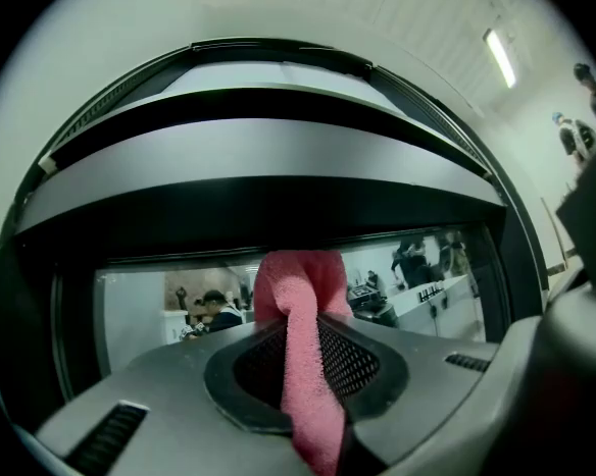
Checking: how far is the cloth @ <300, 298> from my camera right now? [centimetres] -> 9.7
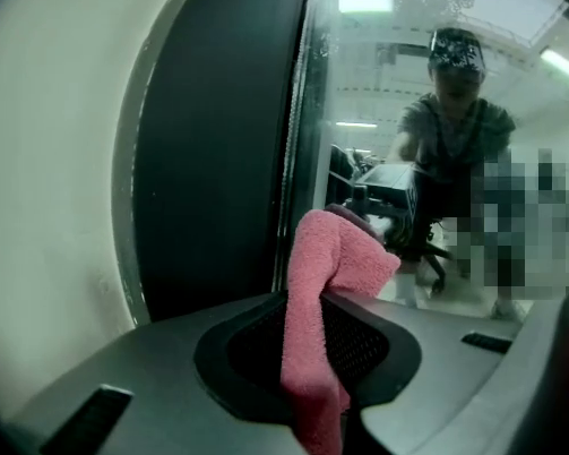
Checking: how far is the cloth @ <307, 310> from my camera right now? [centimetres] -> 9.0
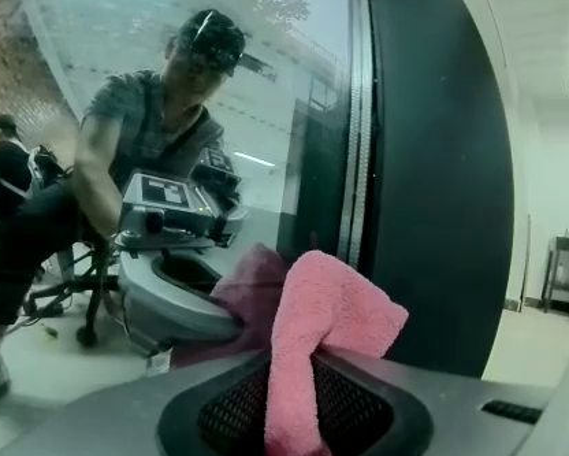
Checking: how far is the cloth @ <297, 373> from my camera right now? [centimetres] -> 8.5
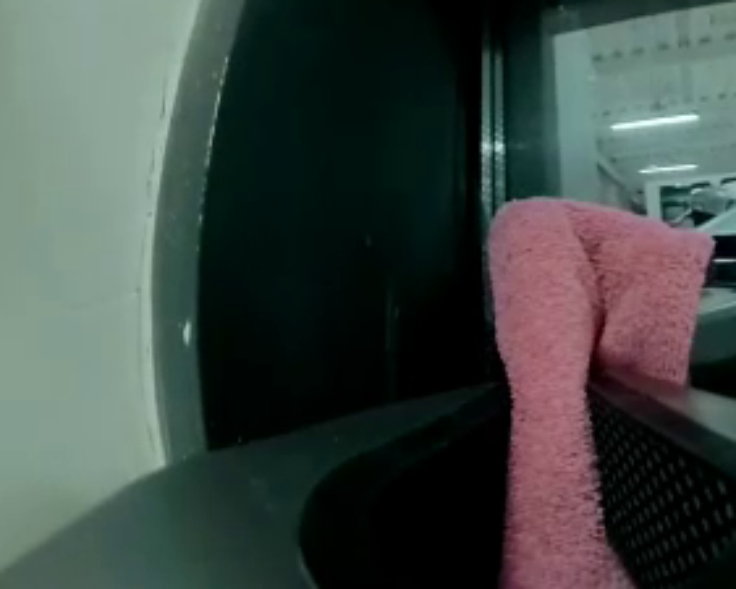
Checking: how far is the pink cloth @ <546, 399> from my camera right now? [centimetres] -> 9.3
